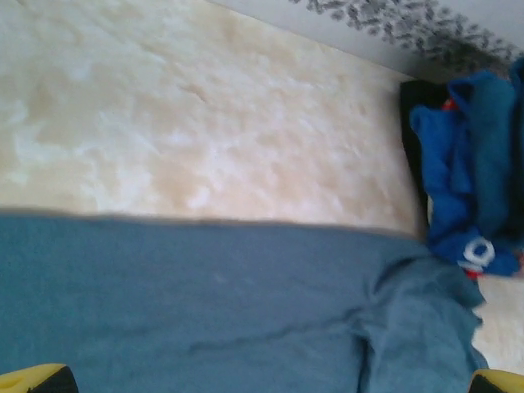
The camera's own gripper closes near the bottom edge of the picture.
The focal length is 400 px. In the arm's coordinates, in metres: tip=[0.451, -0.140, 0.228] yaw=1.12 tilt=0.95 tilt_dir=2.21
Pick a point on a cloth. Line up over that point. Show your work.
Cloth: at (250, 350)
Going straight down, the gripper lands at: (98, 383)
Offset right in the image ~ 0.115 m
Offset up in the image ~ 0.028 m
Image right, in the arm's axes = (cos(yaw), sin(yaw)) = (cos(1.12), sin(1.12)) = (0.436, 0.900)
Image up, in the arm's axes = (-sin(yaw), cos(yaw)) = (-0.900, 0.436)
Move = offset right * image right + offset up * image up = 0.115 * (0.436, 0.900) + 0.028 * (-0.900, 0.436) = (0.025, 0.116) m
New position = tip + move = (0.451, -0.140) + (0.025, 0.116) = (0.476, -0.024) m
Distance to move = sqrt(0.025**2 + 0.116**2) = 0.119 m
Lined up before moving (within 0.02 m)? 0.119 >= 0.02, so no
